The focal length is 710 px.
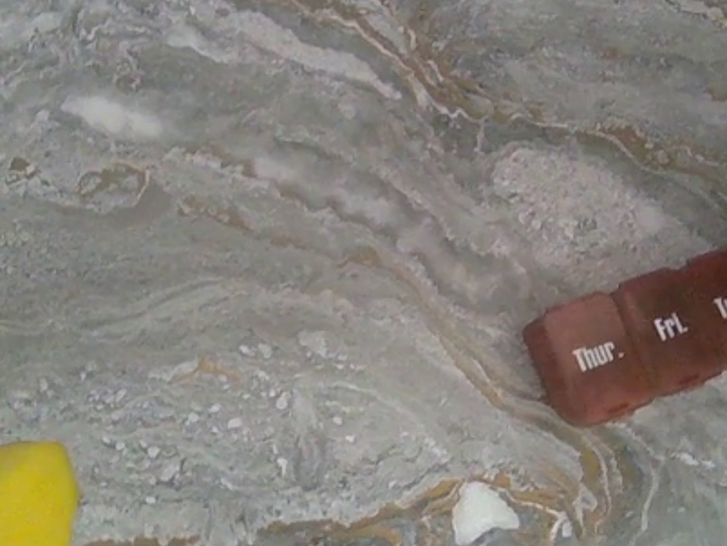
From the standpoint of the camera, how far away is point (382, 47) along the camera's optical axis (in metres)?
0.27

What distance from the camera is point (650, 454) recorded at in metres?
0.24

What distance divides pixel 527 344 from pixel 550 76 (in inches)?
4.39

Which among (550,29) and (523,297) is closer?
(523,297)

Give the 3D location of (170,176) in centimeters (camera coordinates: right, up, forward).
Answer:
(-6.5, 3.3, 24.4)

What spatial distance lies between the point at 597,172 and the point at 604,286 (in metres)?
0.05

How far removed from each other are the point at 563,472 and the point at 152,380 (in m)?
0.14

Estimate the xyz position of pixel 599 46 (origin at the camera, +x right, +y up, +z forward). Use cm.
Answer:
(9.9, 9.6, 28.6)

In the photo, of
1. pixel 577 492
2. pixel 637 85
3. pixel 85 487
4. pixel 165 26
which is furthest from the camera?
pixel 637 85

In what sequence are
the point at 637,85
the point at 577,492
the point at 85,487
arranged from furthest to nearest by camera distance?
the point at 637,85
the point at 577,492
the point at 85,487

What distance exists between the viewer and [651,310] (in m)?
0.23

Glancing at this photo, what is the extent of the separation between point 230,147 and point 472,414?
12.4 centimetres

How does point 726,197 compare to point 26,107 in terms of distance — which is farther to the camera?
point 726,197

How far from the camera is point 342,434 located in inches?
9.05

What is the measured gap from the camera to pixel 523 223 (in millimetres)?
259

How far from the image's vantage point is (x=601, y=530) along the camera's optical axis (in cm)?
23.3

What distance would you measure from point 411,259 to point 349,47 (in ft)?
0.28

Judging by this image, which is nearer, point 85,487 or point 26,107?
point 85,487

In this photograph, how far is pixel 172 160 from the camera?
246 millimetres

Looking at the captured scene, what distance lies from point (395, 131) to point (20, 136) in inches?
5.02

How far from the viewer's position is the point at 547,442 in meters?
0.24

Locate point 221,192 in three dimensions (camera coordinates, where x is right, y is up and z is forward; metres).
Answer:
(-0.048, 0.028, 0.245)

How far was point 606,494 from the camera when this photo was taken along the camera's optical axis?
237mm
